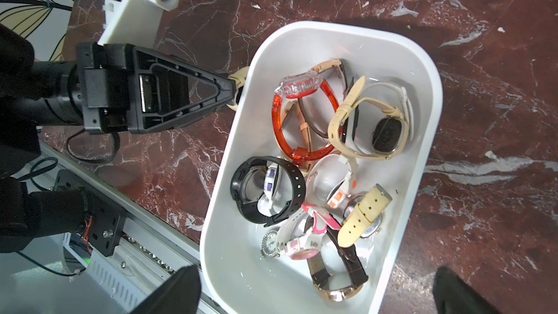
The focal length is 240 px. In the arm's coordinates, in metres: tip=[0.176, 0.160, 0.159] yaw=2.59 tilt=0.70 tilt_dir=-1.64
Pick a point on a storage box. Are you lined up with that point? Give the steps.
Storage box: pixel (401, 40)
Going straight down, the gripper lands at: (359, 231)
Gap right in the picture: about 0.036 m
Gap up in the picture: about 0.128 m
Picture right, in the arm's axes = (cos(yaw), sin(yaw)) = (cos(2.59), sin(2.59)) = (-0.852, 0.524)
Picture up, in the arm's axes = (-sin(yaw), cos(yaw)) = (-0.524, -0.852)
Move = gap right * picture right + gap up * picture up = 0.036 * (-0.852, 0.524) + 0.128 * (-0.524, -0.852) = (-0.098, -0.090) m
Goal = tip + move = (0.176, 0.160) + (-0.098, -0.090) = (0.078, 0.070) m
Length of the move = sqrt((-0.098)^2 + (-0.090)^2) = 0.133 m
Lined up (within 0.02 m)? 0.133 >= 0.02, so no
